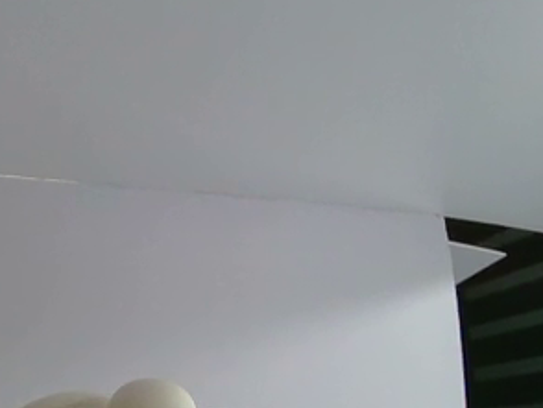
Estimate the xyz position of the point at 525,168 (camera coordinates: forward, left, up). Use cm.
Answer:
(100.8, -33.3, 4.3)

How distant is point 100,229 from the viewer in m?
0.896

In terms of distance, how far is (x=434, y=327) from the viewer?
1.086 meters

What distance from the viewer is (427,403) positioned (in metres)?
1.033

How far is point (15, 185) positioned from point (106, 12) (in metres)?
0.339

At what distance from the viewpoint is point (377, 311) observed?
1.047 m

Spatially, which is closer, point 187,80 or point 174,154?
point 187,80

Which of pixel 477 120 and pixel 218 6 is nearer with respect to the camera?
pixel 218 6

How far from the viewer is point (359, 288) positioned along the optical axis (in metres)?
1.044

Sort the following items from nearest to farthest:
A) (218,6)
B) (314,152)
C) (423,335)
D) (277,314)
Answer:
(218,6) → (314,152) → (277,314) → (423,335)

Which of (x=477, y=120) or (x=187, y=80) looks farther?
(x=477, y=120)

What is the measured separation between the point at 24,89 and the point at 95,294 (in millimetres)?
272

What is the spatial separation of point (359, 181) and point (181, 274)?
269mm

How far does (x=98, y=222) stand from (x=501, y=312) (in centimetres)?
202.3

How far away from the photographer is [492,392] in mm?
2590

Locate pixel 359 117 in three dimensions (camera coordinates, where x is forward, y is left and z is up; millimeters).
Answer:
(826, -94, 93)

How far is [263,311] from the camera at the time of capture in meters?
0.958

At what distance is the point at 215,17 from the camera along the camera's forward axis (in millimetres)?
638

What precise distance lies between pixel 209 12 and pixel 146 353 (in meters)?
0.424

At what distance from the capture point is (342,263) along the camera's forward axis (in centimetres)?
104.6

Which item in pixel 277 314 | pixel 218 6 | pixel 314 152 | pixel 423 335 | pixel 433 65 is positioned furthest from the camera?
pixel 423 335

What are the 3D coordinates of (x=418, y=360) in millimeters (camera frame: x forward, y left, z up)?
(1052, -212, -229)

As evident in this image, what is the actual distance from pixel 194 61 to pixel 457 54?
25.0 centimetres
